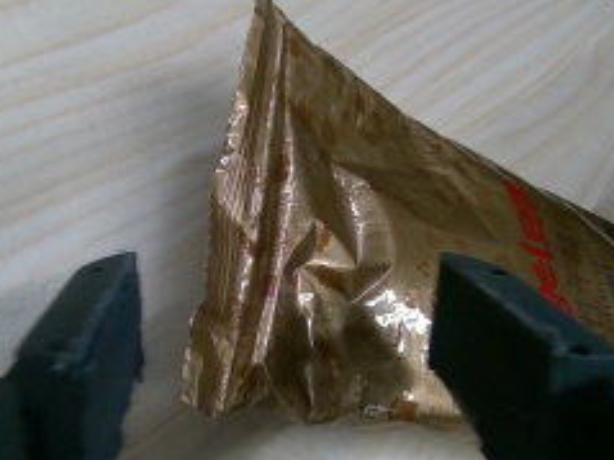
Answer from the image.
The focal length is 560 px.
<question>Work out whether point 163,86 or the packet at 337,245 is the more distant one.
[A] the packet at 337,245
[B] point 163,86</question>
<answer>[B] point 163,86</answer>
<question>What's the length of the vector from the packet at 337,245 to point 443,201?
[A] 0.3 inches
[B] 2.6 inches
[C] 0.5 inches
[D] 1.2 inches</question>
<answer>[D] 1.2 inches</answer>
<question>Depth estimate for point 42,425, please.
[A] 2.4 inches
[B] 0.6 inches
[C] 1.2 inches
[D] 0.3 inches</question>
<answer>[A] 2.4 inches</answer>
